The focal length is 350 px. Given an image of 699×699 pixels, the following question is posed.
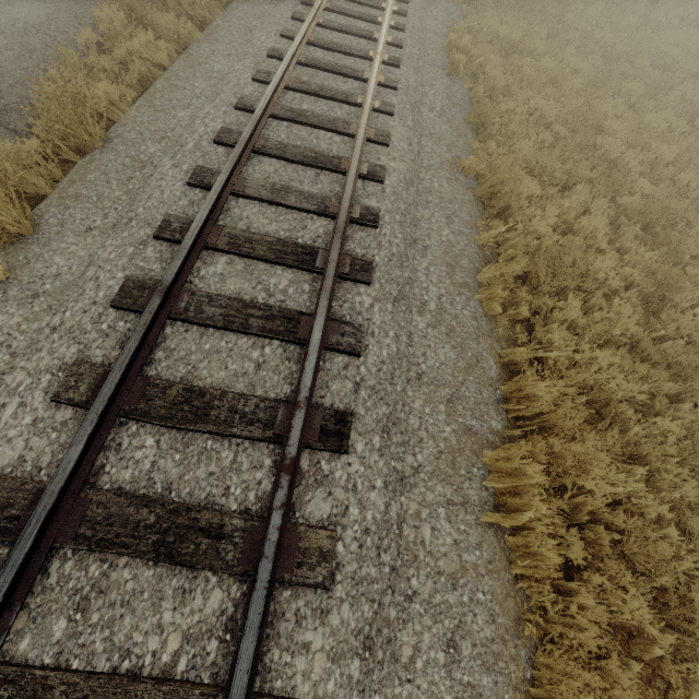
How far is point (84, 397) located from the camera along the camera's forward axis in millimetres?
2912

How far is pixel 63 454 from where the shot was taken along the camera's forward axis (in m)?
2.53

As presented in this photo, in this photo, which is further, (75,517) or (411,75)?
(411,75)

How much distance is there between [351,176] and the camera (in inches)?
186

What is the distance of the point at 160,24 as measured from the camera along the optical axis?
698 cm

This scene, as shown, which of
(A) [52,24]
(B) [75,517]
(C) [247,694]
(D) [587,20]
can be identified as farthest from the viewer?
(D) [587,20]

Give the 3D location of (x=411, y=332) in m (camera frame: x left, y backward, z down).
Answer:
(-0.72, -4.06, -0.20)

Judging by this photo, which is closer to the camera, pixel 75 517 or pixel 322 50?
pixel 75 517

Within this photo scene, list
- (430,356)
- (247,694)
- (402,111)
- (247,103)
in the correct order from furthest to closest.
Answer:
(402,111) > (247,103) > (430,356) > (247,694)

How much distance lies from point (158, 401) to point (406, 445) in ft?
7.45

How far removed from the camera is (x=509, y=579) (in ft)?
10.1

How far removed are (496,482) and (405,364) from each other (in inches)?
56.3

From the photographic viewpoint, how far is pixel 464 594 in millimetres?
2828

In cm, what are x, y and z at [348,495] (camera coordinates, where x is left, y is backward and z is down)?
(0, -292, 122)

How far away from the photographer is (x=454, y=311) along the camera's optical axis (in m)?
4.32

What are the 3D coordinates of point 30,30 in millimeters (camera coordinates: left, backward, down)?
(6402, -7004, -6402)

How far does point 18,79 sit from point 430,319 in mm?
8329

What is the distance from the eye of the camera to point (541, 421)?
4.01m

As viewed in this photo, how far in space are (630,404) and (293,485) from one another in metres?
4.40

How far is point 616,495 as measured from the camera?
3713mm

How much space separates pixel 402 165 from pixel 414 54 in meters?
4.38

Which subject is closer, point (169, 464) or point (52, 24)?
point (169, 464)

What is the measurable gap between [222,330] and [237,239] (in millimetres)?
1221
